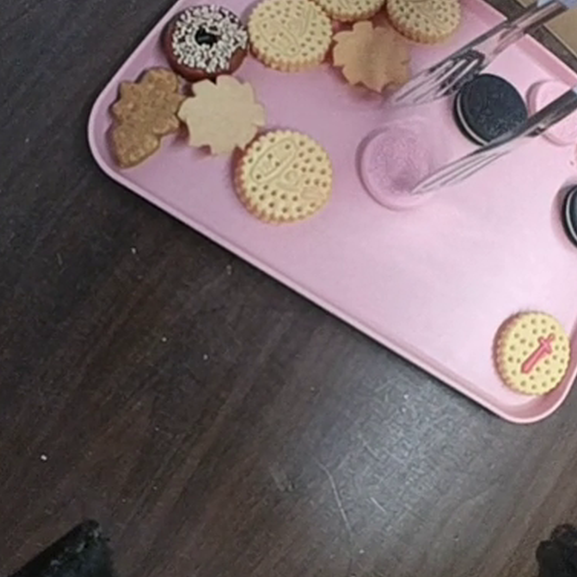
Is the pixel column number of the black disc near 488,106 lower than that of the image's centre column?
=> no
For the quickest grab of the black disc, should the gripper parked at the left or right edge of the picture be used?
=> right
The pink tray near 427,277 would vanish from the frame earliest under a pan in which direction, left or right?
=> left
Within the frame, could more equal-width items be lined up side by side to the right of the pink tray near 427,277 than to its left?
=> no
